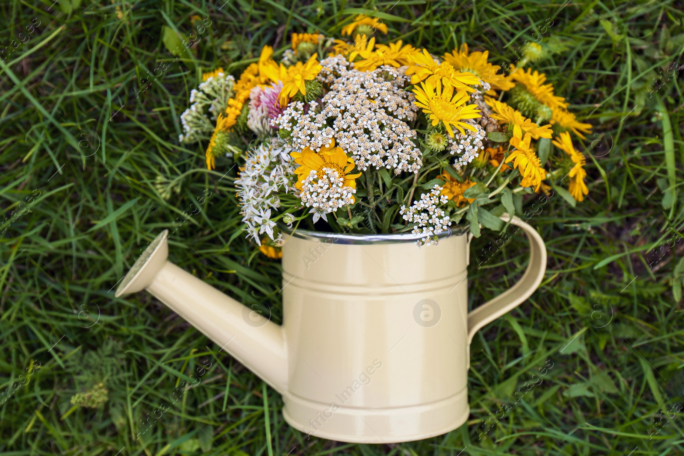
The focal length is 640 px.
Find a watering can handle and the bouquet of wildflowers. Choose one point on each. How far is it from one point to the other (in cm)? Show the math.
Watering can handle: at (517, 288), depth ≈ 48.6 cm
Bouquet of wildflowers: at (382, 136), depth ≈ 37.8 cm
Gap across the image ≈ 14.8 cm
Depth gap = 48.6 − 37.8 = 10.8 cm
Straight-line distance = √(gap across the image² + depth gap²) = √(14.8² + 10.8²) = 18.3 cm
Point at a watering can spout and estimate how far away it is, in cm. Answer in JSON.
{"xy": [211, 313], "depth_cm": 45.5}
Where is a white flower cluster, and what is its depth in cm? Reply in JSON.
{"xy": [361, 118], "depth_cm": 37.7}
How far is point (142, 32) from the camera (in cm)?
53.1
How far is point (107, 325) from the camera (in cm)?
54.4
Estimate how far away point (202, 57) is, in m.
0.528
